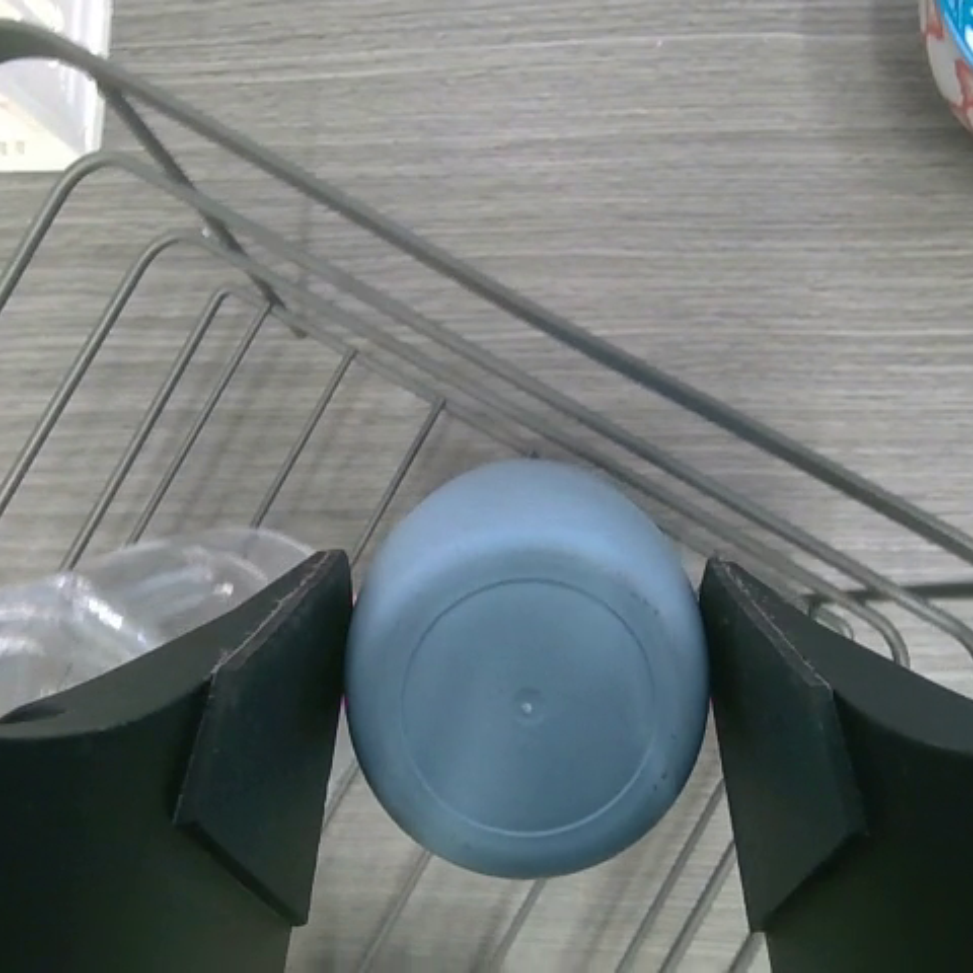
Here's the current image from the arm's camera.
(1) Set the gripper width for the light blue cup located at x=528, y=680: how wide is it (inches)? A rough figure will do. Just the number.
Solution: 2
